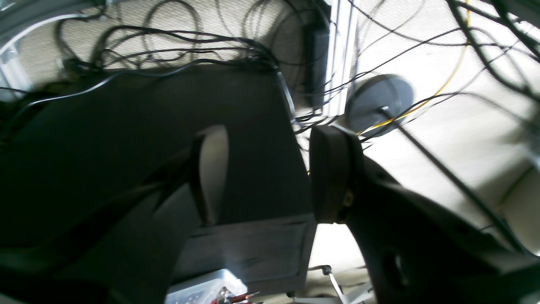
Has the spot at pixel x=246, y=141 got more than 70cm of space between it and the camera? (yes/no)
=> no
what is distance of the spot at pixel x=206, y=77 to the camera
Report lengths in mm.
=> I'd say 568mm.
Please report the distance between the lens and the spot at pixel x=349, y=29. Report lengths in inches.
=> Its depth is about 23.4in.
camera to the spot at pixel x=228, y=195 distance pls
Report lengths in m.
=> Somewhere near 0.288m.
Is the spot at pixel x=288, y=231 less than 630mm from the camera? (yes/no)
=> yes
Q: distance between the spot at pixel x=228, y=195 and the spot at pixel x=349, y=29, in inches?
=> Looks like 21.5in.
